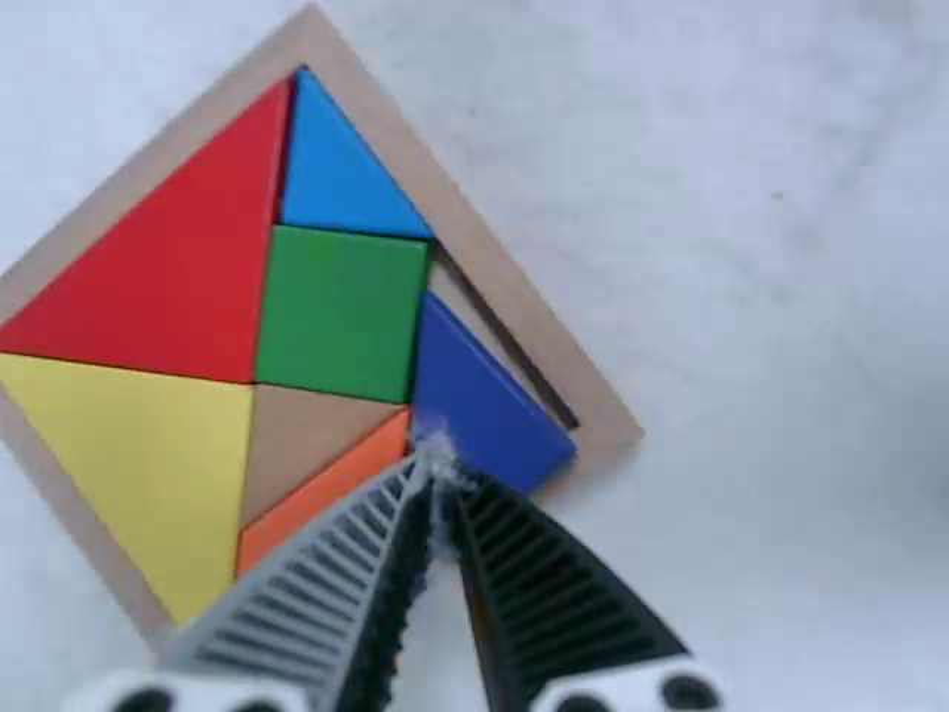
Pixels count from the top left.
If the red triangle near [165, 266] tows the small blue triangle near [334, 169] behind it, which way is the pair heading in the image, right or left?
left
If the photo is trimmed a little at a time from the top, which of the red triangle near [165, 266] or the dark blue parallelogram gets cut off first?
the red triangle
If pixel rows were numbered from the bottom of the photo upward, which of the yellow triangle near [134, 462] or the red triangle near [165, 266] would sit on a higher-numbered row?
the red triangle
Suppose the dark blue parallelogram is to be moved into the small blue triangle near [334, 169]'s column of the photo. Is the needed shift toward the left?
yes
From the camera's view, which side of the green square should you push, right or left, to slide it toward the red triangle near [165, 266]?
right
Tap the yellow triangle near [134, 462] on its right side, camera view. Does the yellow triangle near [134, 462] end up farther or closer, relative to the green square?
farther
